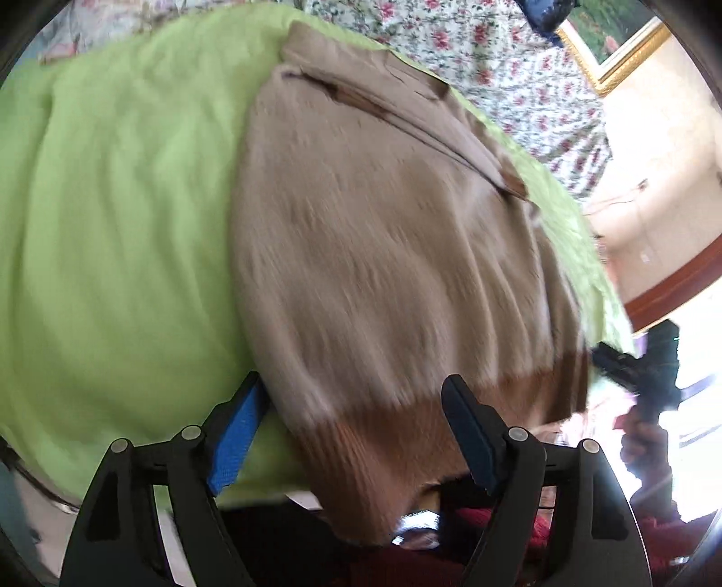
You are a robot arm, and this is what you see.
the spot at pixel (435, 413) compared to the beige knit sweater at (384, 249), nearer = spot at pixel (435, 413)
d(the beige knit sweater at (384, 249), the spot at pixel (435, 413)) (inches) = 3.7
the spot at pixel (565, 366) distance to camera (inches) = 9.8
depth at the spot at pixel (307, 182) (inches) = 6.0
